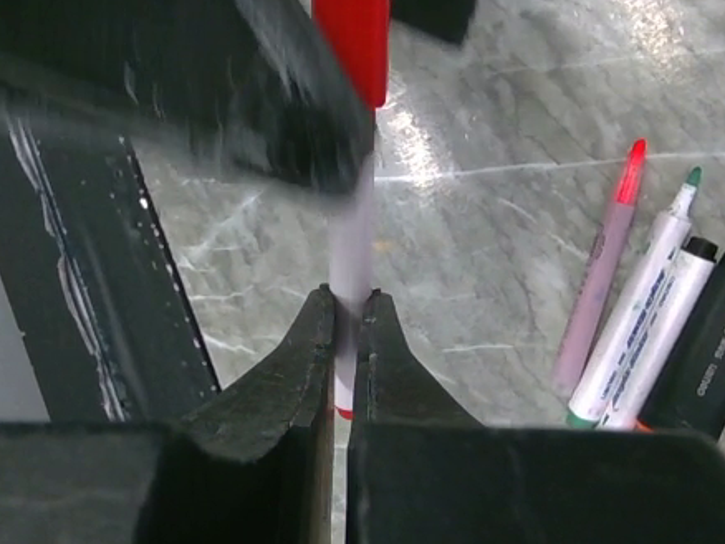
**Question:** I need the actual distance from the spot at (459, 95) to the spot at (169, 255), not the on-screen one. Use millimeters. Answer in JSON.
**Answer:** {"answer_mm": 174}

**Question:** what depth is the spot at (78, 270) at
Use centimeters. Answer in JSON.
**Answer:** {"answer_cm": 36.6}

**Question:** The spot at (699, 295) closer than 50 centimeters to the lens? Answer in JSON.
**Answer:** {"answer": true}

